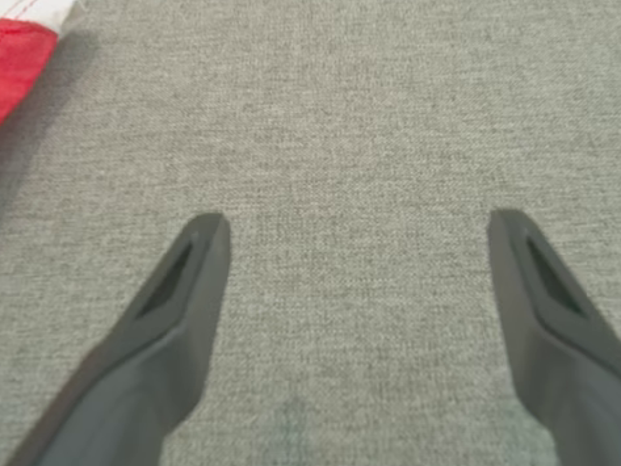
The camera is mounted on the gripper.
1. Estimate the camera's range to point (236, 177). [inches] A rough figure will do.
7 in.
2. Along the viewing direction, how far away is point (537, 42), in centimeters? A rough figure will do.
19 cm.
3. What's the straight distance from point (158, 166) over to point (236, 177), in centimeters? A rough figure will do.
2 cm.
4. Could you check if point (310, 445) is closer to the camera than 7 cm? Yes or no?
No.
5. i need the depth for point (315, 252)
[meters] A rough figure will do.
0.16 m.
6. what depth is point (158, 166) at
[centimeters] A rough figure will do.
18 cm.
